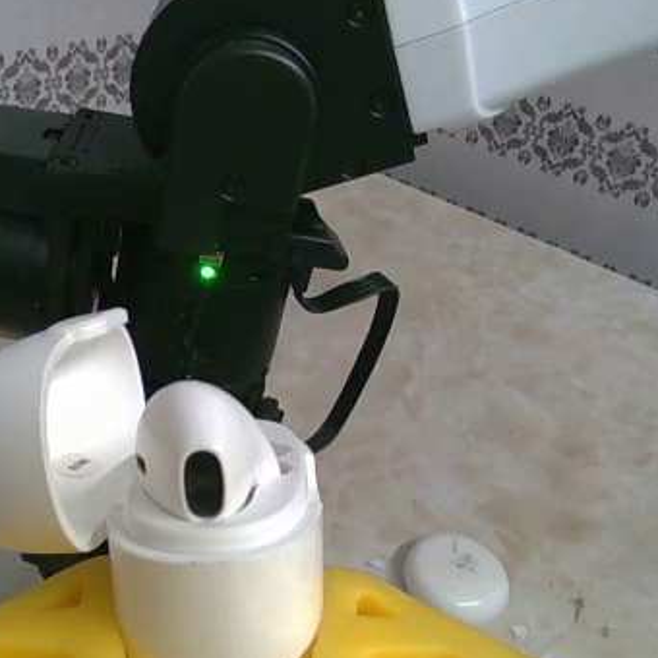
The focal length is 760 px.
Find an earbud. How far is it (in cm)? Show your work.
Position in the image: (202, 449)
Endpoints: (150, 400), (245, 505)
Apparent span = √((245 - 150)² + (505 - 400)²) = 142 px
Actual span ≈ 1.3 cm
Depth = focal length × actual span / apparent span = 760 × 1.3 / 142 = 7.0 cm
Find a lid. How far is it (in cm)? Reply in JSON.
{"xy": [33, 430], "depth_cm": 6.6}
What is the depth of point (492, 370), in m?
0.536
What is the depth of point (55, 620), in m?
0.074
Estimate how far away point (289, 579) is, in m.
0.068
